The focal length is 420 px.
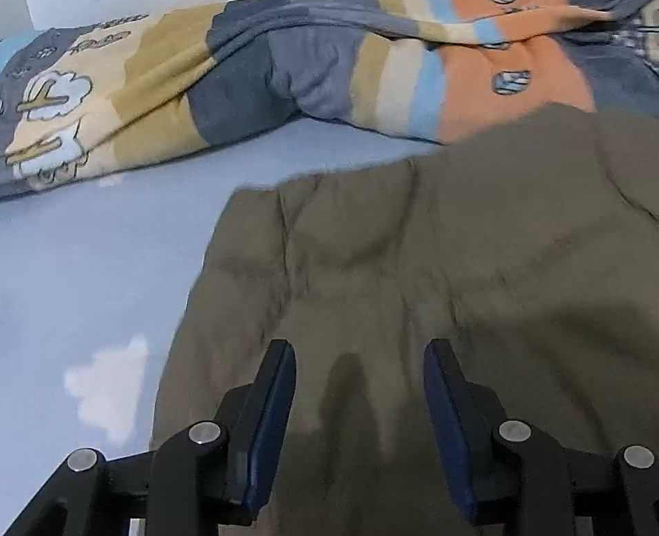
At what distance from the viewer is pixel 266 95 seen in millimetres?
427

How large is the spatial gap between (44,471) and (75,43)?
63.8cm

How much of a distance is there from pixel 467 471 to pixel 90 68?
2.007 feet

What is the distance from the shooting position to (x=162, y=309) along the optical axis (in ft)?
1.026

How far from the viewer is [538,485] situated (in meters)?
0.059

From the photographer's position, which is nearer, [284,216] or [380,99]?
[284,216]

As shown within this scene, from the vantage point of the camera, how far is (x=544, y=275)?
0.148m

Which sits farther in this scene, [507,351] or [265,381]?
[507,351]

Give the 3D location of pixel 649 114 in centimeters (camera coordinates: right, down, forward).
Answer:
(35.2, -16.5, 34.6)

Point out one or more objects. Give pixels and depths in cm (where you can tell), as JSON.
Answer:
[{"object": "light blue sheet", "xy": [22, 332], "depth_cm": 31.0}, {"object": "olive padded jacket", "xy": [568, 277]}]

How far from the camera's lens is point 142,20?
1.868ft

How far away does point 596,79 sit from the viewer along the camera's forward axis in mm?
355

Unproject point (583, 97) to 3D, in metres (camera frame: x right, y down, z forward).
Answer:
(0.262, -0.175, 0.354)

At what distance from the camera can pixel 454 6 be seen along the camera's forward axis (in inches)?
16.99

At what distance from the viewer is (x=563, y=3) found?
41.3cm

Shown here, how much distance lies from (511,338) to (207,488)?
11.7 cm

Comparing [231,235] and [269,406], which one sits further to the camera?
[231,235]

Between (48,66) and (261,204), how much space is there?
21.24 inches
